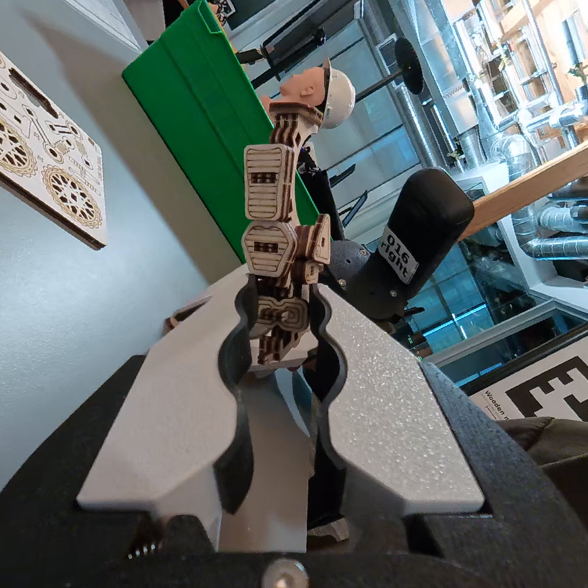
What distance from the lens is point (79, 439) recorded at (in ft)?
0.236

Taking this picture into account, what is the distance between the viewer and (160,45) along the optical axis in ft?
1.214

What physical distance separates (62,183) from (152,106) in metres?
0.237

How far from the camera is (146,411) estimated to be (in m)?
0.078

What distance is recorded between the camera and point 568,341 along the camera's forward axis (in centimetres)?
76.5

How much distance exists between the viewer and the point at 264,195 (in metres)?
0.127

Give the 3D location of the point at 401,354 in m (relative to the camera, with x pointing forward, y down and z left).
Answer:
(0.095, 0.015, -0.027)

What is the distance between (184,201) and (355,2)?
1.163 m

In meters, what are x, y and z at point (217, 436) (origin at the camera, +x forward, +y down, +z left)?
(0.073, 0.028, 0.015)

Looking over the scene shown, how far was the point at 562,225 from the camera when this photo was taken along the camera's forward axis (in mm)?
3290

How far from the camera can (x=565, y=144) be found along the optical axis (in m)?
3.510

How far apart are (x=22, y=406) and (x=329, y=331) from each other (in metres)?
0.095

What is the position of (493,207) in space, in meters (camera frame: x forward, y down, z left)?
(2.774, -0.587, -1.392)

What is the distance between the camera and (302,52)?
122.7 centimetres

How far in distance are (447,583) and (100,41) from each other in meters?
0.470

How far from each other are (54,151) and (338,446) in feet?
0.681

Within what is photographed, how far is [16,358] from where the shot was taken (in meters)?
0.121
